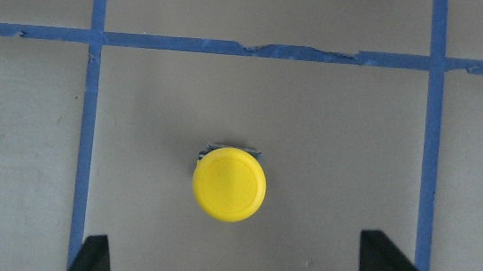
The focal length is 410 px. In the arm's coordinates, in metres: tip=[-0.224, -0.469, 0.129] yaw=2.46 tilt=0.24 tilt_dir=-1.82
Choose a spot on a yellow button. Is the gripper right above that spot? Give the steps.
Yellow button: at (229, 181)
Spot straight below the gripper: (236, 204)
Offset right in the image ≈ -0.004 m
Offset up in the image ≈ 0.014 m
Image right, in the arm's axes = (cos(yaw), sin(yaw)) = (cos(2.46), sin(2.46)) = (-0.777, 0.630)
Image up, in the arm's axes = (-sin(yaw), cos(yaw)) = (-0.630, -0.777)
Move = offset right × image right + offset up × image up = -0.004 × (-0.777, 0.630) + 0.014 × (-0.630, -0.777) = (-0.006, -0.013) m
Target = tip + move = (-0.224, -0.469) + (-0.006, -0.013) = (-0.230, -0.482) m
Distance to move = √((-0.006)² + (-0.013)²) = 0.014 m
Lined up (within 0.02 m)? 0.014 < 0.02, so yes
